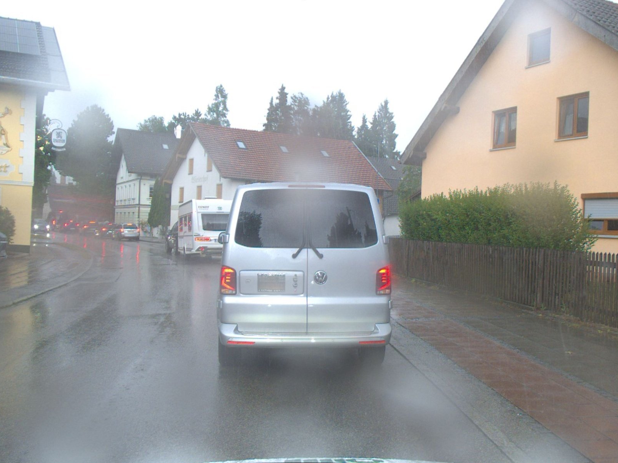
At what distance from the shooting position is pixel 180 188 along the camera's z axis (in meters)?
55.0

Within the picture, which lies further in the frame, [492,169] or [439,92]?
[439,92]

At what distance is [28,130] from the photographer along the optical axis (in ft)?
84.8

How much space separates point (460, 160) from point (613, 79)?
19.8ft

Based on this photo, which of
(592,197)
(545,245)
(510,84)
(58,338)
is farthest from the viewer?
(510,84)

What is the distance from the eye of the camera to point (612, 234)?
16291 millimetres

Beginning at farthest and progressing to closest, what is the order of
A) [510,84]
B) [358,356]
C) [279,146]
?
[279,146] > [510,84] > [358,356]

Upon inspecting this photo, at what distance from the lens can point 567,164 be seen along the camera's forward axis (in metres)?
17.5

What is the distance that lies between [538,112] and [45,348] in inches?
607

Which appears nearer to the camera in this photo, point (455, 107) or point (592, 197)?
point (592, 197)

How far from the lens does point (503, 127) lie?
66.2 feet

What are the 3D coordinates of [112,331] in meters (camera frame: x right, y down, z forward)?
(-2.91, 1.41, 9.19)

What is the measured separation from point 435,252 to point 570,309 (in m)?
5.88

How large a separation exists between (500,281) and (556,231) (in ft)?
6.29

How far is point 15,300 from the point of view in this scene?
43.6 ft

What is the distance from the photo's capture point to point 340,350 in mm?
6189

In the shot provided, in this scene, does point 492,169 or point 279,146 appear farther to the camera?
point 279,146

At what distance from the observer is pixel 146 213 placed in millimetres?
69810

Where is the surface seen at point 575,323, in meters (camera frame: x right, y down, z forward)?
(3.97, 1.31, 9.36)

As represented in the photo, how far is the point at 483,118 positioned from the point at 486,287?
905 centimetres

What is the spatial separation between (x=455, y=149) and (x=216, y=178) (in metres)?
29.7

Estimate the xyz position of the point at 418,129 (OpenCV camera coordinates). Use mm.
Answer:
(3906, -3472, 22313)

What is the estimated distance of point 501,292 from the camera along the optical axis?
12.5m
